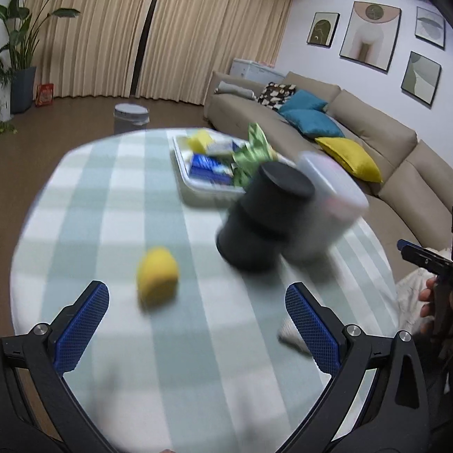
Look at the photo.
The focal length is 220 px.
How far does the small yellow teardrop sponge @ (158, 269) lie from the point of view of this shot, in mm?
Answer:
176
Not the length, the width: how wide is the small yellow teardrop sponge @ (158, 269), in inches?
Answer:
1.4
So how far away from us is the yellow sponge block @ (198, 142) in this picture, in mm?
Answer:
373
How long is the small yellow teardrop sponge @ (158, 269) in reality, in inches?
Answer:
2.1
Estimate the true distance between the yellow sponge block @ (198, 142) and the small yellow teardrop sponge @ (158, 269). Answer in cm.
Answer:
27.3
